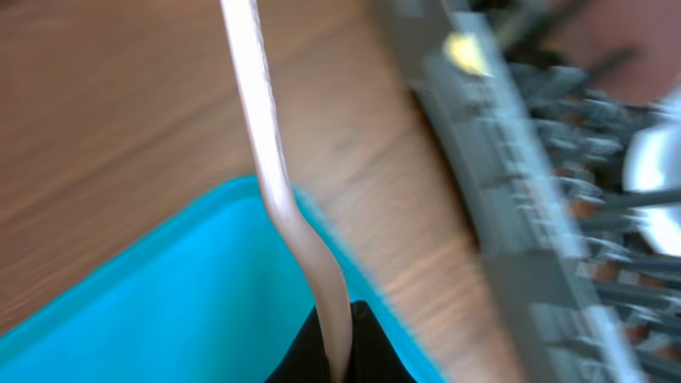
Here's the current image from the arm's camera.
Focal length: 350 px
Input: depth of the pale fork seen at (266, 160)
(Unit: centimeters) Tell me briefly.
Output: The depth is 7.8 cm.
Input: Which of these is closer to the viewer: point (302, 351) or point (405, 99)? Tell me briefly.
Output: I'd say point (302, 351).
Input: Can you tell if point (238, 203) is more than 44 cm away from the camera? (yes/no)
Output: No.
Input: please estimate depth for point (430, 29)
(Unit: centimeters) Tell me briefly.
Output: Maybe 24.3 cm.
